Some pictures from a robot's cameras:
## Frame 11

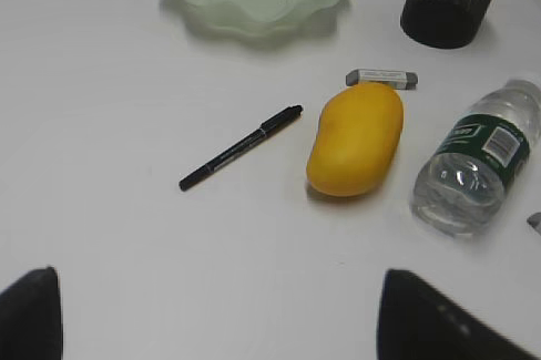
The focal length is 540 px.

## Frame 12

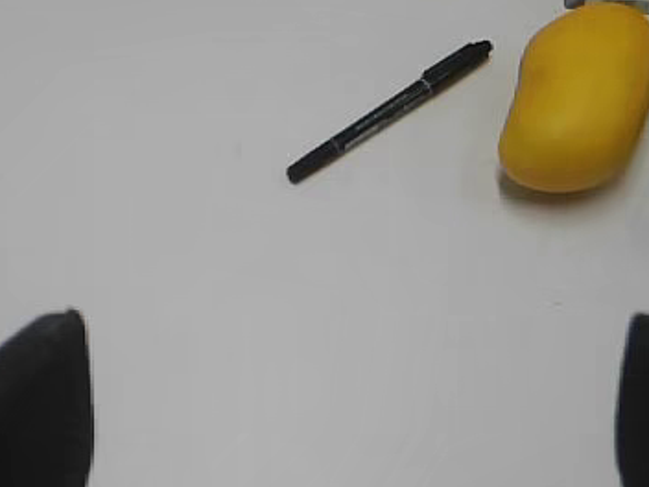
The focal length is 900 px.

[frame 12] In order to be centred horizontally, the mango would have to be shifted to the left.
